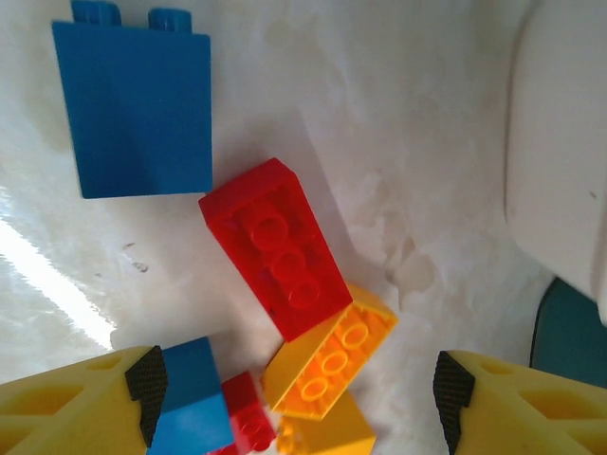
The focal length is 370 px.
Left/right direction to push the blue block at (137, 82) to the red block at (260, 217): right.
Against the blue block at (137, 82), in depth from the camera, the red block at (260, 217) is farther.
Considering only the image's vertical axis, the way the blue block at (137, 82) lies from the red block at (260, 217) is up.
